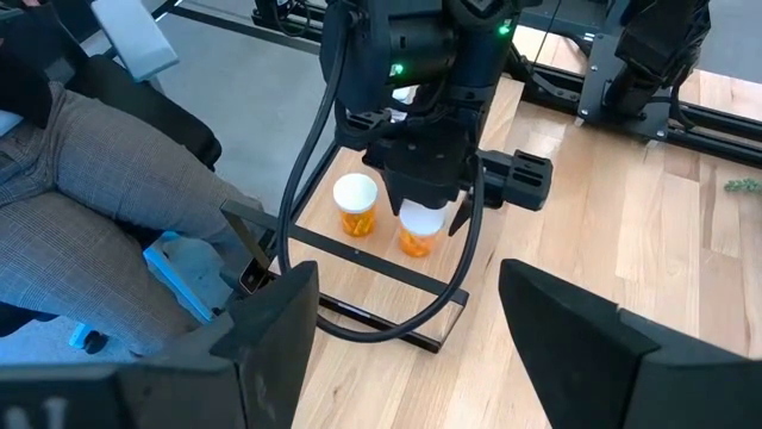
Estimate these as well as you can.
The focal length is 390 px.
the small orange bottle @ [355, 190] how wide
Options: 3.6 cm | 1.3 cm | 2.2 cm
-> 3.6 cm
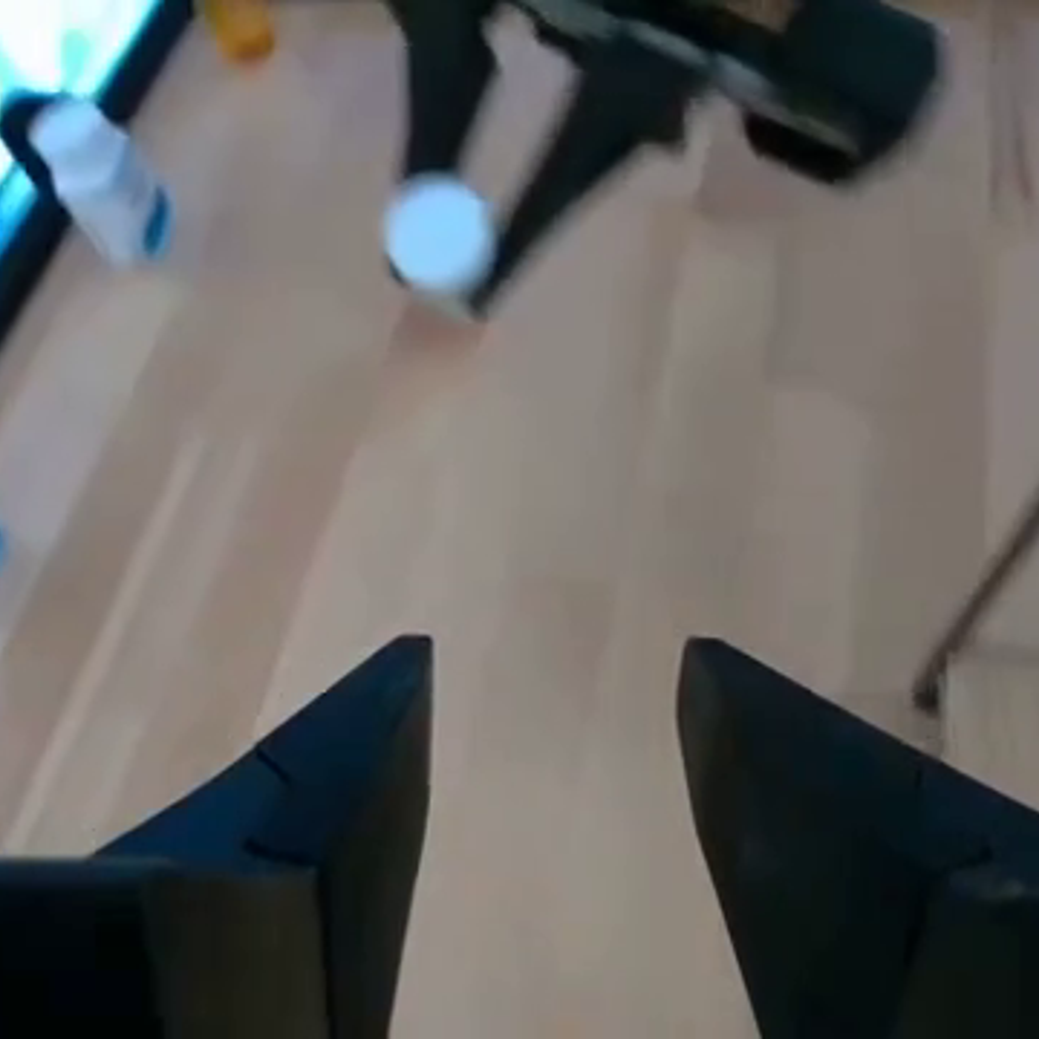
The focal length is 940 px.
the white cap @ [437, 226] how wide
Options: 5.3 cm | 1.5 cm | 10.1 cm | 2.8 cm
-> 2.8 cm
